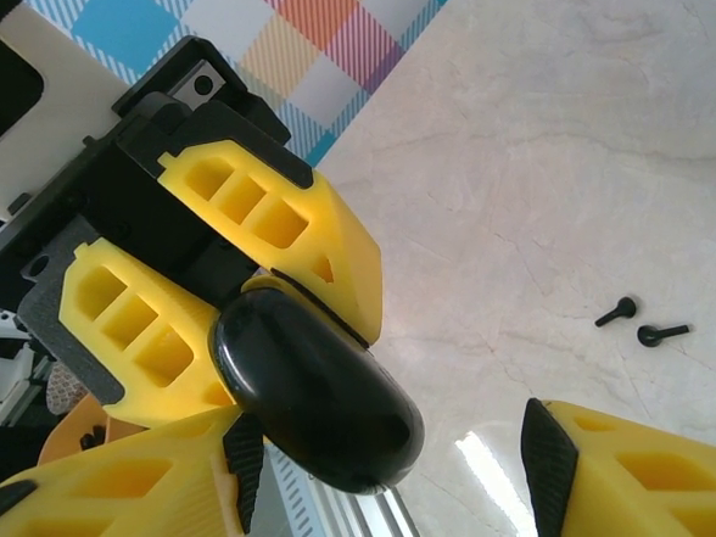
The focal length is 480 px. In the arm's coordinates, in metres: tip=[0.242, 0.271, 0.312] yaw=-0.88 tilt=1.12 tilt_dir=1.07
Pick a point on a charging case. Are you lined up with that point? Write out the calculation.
Charging case: pixel (317, 391)
Where the gripper would land if lowered vertically: (391, 426)
Gap right in the image ≈ 0.000 m
Gap up in the image ≈ 0.003 m
Image right, in the arm's axes = (cos(yaw), sin(yaw)) = (cos(-0.88), sin(-0.88)) = (0.637, -0.771)
Image up, in the arm's axes = (-sin(yaw), cos(yaw)) = (0.771, 0.637)
Move = gap right * image right + gap up * image up = 0.000 * (0.637, -0.771) + 0.003 * (0.771, 0.637) = (0.002, 0.002) m
Target = tip + move = (0.242, 0.271) + (0.002, 0.002) = (0.244, 0.273) m
Distance to move = sqrt(0.002^2 + 0.002^2) = 0.003 m
Lined up (within 0.02 m)? 0.003 < 0.02, so yes
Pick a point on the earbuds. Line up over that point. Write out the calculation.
Earbuds: pixel (616, 311)
Where the gripper would land if lowered vertically: (391, 426)
Gap right in the image ≈ -0.007 m, after correcting for the viewing angle (in raw pixels, the point is right of the landing spot)
Gap up in the image ≈ 0.124 m
Image right, in the arm's axes = (cos(yaw), sin(yaw)) = (cos(-0.88), sin(-0.88)) = (0.637, -0.771)
Image up, in the arm's axes = (-sin(yaw), cos(yaw)) = (0.771, 0.637)
Move = gap right * image right + gap up * image up = -0.007 * (0.637, -0.771) + 0.124 * (0.771, 0.637) = (0.091, 0.084) m
Target = tip + move = (0.242, 0.271) + (0.091, 0.084) = (0.333, 0.355) m
Distance to move = sqrt(0.091^2 + 0.084^2) = 0.124 m
Lined up before moving (within 0.02 m)? 0.124 >= 0.02, so no
